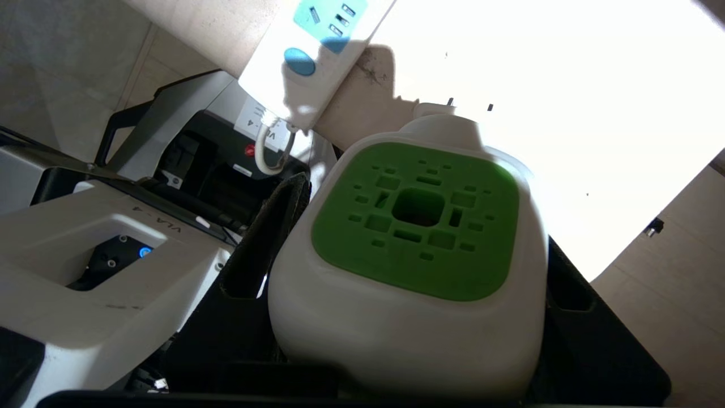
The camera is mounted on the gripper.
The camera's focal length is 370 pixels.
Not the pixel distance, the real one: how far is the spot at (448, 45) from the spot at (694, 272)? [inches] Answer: 53.9in
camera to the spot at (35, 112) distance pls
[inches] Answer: 39.9in
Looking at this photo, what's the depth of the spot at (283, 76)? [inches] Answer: 8.0in
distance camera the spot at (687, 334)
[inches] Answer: 47.3in
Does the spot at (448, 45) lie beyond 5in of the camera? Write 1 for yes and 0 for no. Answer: 1
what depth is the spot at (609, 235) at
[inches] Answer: 10.4in
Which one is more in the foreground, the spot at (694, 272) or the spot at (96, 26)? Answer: the spot at (96, 26)
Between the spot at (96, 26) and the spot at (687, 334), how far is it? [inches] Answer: 77.6in
